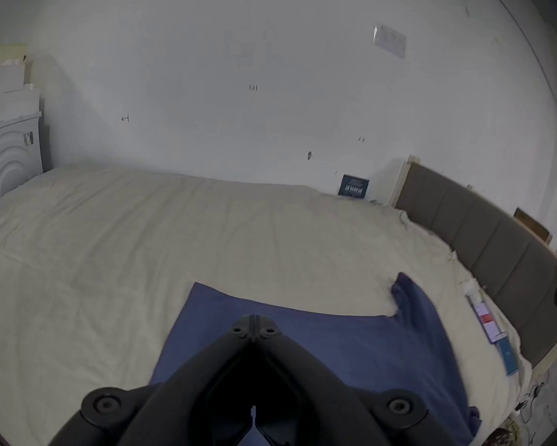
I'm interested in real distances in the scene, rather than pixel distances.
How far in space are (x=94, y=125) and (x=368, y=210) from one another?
1507 mm

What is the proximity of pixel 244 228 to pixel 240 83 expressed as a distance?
70.4cm

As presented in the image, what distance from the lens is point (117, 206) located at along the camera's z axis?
553 mm

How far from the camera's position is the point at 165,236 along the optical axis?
19.42 inches

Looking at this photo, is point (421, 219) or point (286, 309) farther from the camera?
point (421, 219)

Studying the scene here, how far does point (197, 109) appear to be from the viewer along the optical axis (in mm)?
865

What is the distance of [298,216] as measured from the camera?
766 mm

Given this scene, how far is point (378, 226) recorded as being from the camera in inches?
33.11

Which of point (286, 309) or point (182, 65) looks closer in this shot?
point (286, 309)

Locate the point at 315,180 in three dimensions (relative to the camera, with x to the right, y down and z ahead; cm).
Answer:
(19.8, -22.6, 112.2)

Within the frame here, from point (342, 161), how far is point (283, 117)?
388 mm

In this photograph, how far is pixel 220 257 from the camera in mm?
477

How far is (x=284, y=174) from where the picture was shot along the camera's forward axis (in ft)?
3.56

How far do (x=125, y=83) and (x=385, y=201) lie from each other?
1.60 m

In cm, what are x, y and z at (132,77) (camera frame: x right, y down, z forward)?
(-68.8, -72.7, 71.6)

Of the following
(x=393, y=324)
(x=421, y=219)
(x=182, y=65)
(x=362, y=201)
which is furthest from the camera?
(x=362, y=201)

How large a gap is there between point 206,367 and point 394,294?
543 millimetres

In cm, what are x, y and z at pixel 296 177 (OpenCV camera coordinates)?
(9.7, -23.5, 110.0)

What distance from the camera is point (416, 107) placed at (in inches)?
38.30

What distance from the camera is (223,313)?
348 mm

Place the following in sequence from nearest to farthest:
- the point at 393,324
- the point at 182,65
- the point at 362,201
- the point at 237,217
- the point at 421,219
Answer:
the point at 393,324 → the point at 237,217 → the point at 182,65 → the point at 421,219 → the point at 362,201

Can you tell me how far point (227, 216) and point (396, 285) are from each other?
530mm

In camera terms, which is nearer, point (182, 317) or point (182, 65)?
point (182, 317)
